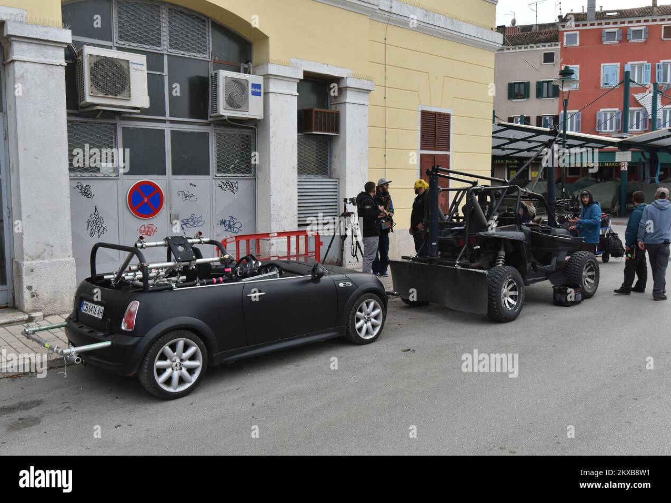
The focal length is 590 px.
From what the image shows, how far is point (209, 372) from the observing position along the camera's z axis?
19.4 ft

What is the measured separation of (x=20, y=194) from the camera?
7.66 m

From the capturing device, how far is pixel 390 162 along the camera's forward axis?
1319 centimetres

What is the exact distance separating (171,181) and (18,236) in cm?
267

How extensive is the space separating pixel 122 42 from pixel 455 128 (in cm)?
847

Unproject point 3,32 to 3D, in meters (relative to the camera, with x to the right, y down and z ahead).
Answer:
(-4.27, -2.81, 7.58)

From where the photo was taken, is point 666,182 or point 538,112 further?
point 538,112

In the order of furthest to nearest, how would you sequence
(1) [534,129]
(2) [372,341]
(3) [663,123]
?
(3) [663,123] > (1) [534,129] > (2) [372,341]

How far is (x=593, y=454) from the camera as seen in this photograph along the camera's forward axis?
403cm

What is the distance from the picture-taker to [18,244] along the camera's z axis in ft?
25.7

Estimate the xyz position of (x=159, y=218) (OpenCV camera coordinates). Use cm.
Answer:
(-289, -54, 971)

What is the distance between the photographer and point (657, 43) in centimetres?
3831

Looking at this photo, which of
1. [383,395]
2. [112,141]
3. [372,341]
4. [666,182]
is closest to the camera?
[383,395]

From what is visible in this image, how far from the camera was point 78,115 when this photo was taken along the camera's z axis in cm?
872

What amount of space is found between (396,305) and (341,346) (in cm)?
258

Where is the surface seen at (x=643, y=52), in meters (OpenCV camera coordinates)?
(20.12, -12.98, 38.59)

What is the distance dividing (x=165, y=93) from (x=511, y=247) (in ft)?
19.8

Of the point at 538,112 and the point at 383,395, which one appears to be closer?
the point at 383,395

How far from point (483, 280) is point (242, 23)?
6.19 meters

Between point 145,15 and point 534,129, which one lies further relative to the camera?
point 534,129

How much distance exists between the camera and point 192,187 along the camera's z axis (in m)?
10.1

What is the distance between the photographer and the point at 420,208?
10.8 m

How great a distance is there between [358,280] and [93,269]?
9.26ft
